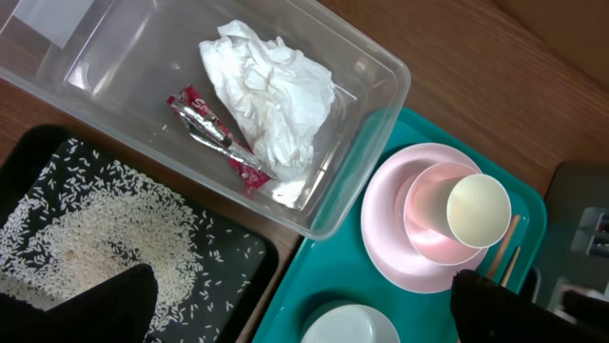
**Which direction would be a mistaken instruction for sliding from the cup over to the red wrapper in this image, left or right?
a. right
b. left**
a

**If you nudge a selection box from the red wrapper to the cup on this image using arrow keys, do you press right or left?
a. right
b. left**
a

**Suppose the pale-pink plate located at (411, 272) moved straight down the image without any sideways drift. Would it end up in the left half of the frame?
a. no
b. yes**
a

